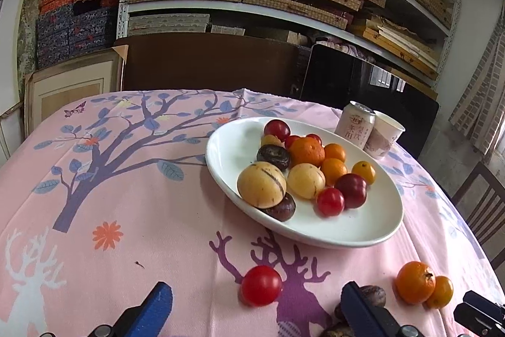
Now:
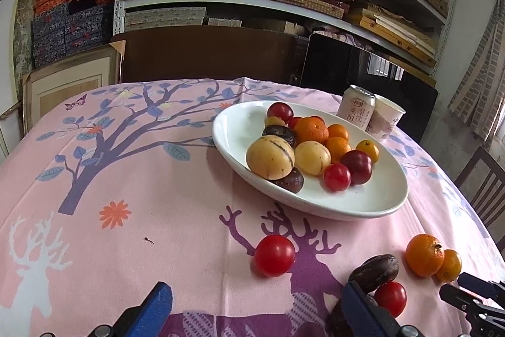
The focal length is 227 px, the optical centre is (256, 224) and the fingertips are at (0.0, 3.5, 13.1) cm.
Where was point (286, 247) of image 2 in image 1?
[273, 279]
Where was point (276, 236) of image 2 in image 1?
[263, 267]
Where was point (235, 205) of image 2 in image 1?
[225, 230]
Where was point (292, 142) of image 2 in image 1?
[286, 164]
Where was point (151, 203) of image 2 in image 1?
[143, 225]
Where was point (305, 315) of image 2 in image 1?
out of view
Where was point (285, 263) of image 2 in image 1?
[271, 294]
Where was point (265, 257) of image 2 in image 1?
[252, 288]
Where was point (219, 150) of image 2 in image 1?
[211, 173]
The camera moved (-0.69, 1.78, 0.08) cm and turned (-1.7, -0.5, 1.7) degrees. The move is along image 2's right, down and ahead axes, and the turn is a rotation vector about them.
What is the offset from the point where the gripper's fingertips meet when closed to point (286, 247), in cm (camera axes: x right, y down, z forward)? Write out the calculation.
Match in image 1: (273, 279)
Lens distortion: small
Without the rotation = (273, 279) rotated by (1.7, 0.5, -1.7) degrees = (276, 271)
Shift in y = 271 - 247 = 24 px
Pixels from centre = 271 - 224 = 47 px
Depth = (focal length * move down - pixels from centre * move ahead) / shift = (227 * 1.78 - 47 * 0.08) / 24 = (404.06 - 3.76) / 24 = 400.3 / 24 = 16.7 cm
Right of the camera = (x - centre x) * depth / focal length = (286 - 256) * 16.7 / 227 = 2.2 cm
Down from the camera = (y - centre y) * depth / focal length = (247 - 224) * 16.7 / 227 = 1.7 cm
From the fingertips = (right, down, depth) - fingertips = (2.2, 1.7, 16.7) - (0.0, 3.5, 13.1) = (2.2, -1.8, 3.6) cm
Between the fingers? no
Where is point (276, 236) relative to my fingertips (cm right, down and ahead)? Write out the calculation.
Match in image 1: (263, 267)
Lens distortion: small
Without the rotation = (263, 267) rotated by (1.7, 0.5, -1.7) degrees = (266, 260)
Shift in y = 260 - 236 = 24 px
Pixels from centre = 260 - 224 = 36 px
Depth = (focal length * move down - pixels from centre * move ahead) / shift = (227 * 1.78 - 36 * 0.08) / 24 = (404.06 - 2.88) / 24 = 401.18 / 24 = 16.7 cm
Right of the camera = (x - centre x) * depth / focal length = (276 - 256) * 16.7 / 227 = 1.5 cm
Down from the camera = (y - centre y) * depth / focal length = (236 - 224) * 16.7 / 227 = 0.9 cm
From the fingertips = (right, down, depth) - fingertips = (1.5, 0.9, 16.7) - (0.0, 3.5, 13.1) = (1.5, -2.6, 3.6) cm
Between the fingers? no
